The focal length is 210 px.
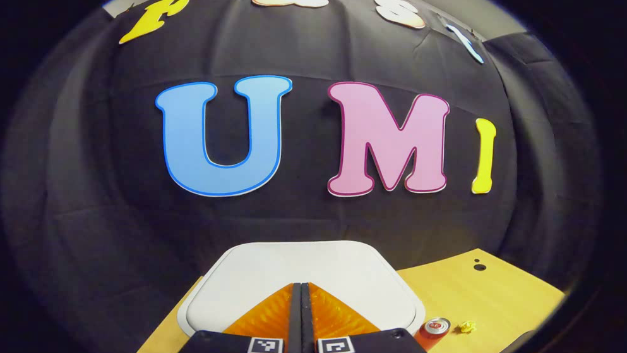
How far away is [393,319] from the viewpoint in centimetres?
10.8

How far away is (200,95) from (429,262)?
36.59 inches

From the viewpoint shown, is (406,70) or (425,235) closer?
(406,70)

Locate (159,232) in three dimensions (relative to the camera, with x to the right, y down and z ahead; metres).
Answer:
(-0.428, 0.169, 0.421)

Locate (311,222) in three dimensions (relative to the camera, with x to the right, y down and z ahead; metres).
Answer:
(-0.004, 0.133, 0.497)

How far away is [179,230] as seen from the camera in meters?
0.43

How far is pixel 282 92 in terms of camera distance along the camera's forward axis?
42.2 cm

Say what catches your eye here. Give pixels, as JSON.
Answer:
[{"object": "wooden desktop", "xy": [483, 292]}]

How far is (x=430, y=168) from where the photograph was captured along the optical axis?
503 mm

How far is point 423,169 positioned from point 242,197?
1.582ft

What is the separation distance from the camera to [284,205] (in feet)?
1.56

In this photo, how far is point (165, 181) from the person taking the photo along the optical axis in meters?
0.40

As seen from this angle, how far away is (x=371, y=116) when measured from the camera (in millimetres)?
461

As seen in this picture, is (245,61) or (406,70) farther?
(406,70)

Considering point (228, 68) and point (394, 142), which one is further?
point (394, 142)

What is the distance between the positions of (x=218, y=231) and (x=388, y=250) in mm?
497

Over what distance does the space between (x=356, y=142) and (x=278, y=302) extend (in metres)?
0.42

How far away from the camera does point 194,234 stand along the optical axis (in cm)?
44.3
